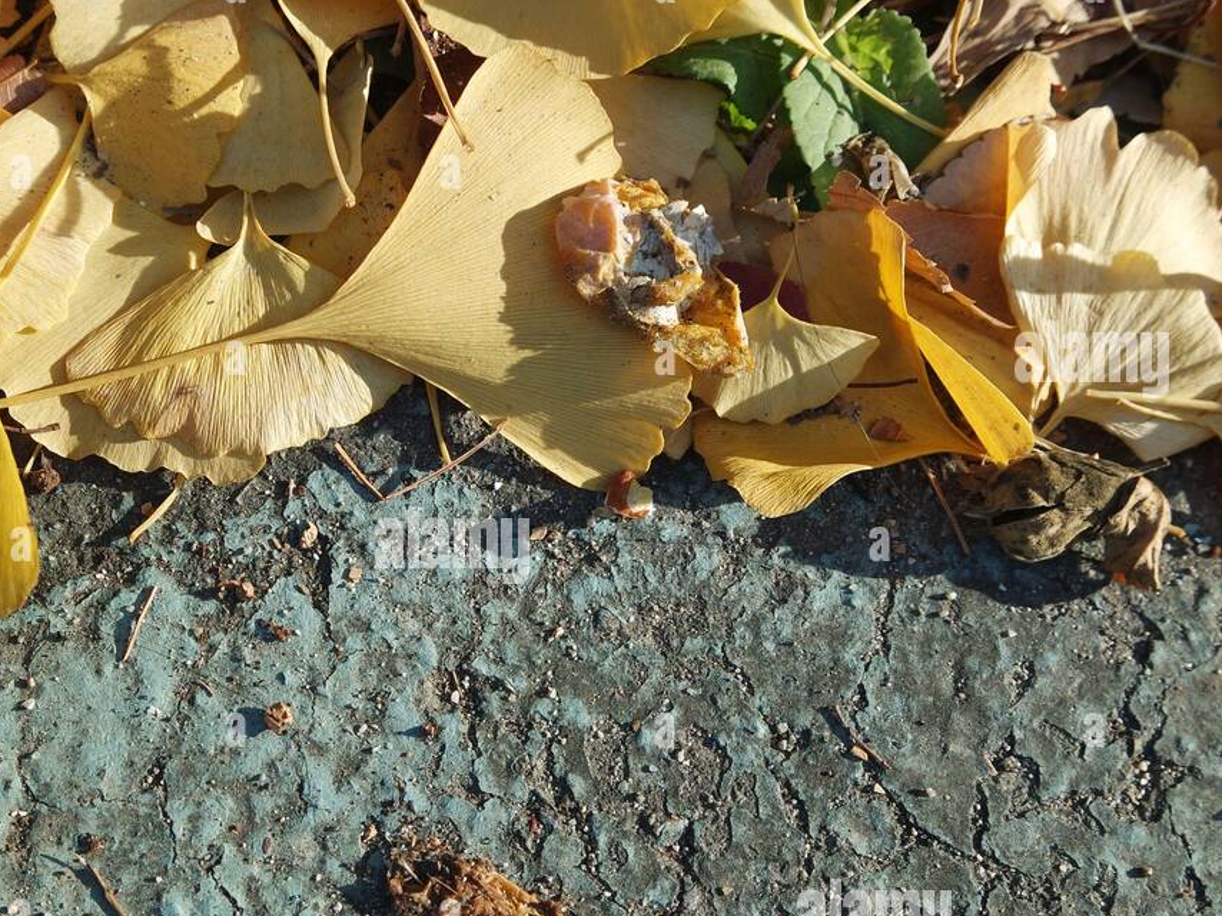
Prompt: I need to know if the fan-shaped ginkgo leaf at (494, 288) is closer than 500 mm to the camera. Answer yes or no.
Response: yes

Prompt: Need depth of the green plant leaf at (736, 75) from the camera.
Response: 267 mm

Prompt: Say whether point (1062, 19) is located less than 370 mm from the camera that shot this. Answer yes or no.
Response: yes

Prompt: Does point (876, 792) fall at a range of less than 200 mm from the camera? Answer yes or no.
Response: no

